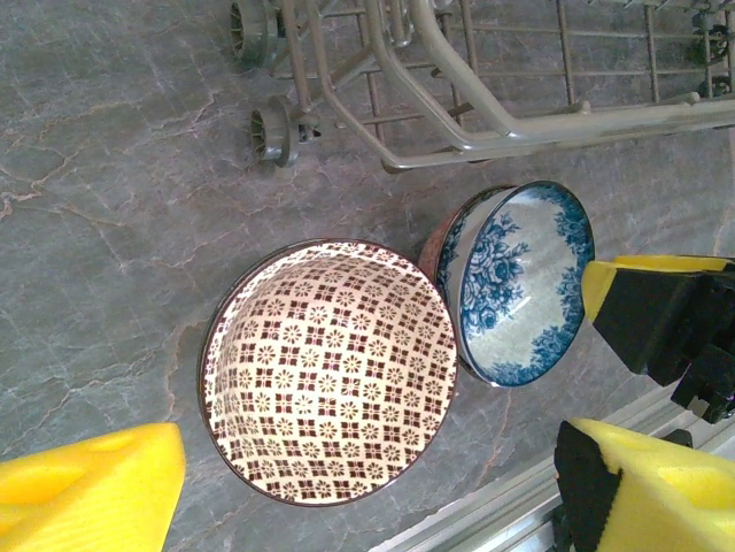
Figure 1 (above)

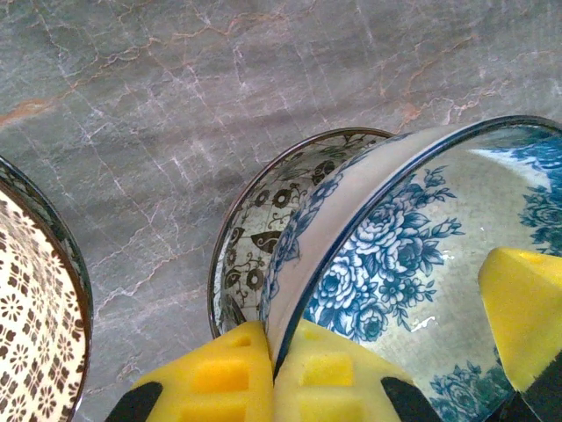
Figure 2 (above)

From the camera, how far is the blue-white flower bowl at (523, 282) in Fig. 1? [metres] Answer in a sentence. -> The distance between the lens and the blue-white flower bowl at (523, 282) in Fig. 1 is 0.295 metres.
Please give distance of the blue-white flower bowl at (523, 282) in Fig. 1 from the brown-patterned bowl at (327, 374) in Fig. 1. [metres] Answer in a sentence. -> Between the blue-white flower bowl at (523, 282) in Fig. 1 and the brown-patterned bowl at (327, 374) in Fig. 1, the distance is 0.142 metres.
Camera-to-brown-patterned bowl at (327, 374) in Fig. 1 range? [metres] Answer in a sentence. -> Measured from the camera, the brown-patterned bowl at (327, 374) in Fig. 1 is 0.244 metres away.
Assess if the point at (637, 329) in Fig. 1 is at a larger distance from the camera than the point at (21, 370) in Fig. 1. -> yes
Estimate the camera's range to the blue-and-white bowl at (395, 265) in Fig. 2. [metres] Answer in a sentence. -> Measured from the camera, the blue-and-white bowl at (395, 265) in Fig. 2 is 0.143 metres away.
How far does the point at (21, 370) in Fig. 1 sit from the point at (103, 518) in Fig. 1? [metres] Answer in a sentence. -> The segment joining the point at (103, 518) in Fig. 1 and the point at (21, 370) in Fig. 1 has a length of 0.172 metres.
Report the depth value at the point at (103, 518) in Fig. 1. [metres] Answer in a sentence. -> The range from the camera to the point at (103, 518) in Fig. 1 is 0.069 metres.
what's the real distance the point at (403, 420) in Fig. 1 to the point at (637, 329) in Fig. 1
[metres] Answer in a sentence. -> The distance from the point at (403, 420) in Fig. 1 to the point at (637, 329) in Fig. 1 is 0.131 metres.
